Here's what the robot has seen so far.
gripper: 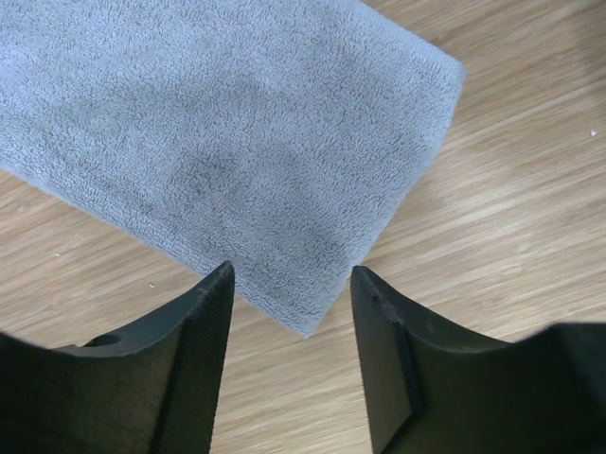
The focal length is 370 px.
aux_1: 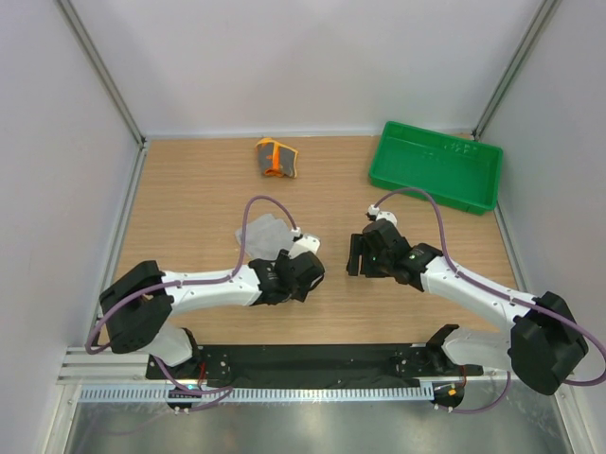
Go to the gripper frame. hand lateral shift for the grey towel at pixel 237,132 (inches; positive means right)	-1.0
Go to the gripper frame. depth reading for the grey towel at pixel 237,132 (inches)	6.3
